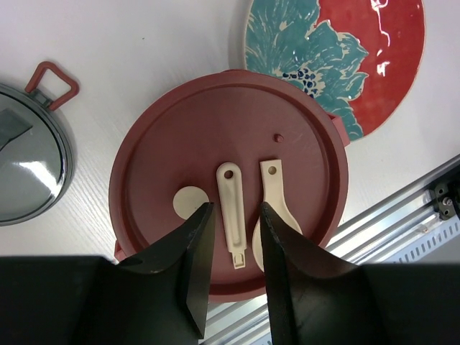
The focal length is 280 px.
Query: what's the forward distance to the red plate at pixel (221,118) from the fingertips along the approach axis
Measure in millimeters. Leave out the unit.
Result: 44
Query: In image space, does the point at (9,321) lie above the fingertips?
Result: no
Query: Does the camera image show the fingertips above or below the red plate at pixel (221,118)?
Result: below
